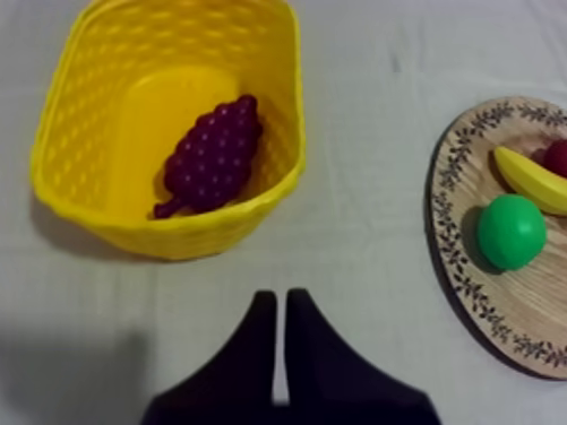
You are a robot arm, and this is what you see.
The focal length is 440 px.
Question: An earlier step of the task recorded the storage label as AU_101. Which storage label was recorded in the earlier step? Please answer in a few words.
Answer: AU_101

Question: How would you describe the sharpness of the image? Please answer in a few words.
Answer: Somewhat soft and blurry

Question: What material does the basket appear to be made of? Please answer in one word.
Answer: Plastic

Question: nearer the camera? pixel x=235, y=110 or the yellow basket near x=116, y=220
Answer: Comparing pixel x=235, y=110 and the yellow basket near x=116, y=220, the smaller distance from the camera belongs to the yellow basket near x=116, y=220.

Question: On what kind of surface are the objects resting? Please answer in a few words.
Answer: A pale, whitish surface

